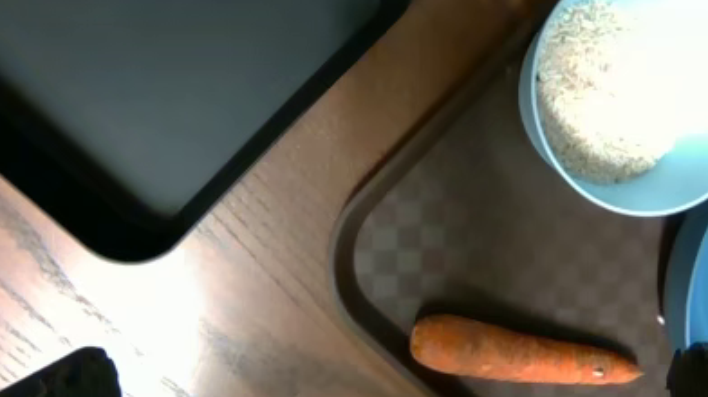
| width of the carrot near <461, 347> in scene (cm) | 2.3 |
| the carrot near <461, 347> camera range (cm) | 28.0 |
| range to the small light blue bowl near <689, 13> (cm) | 28.8 |
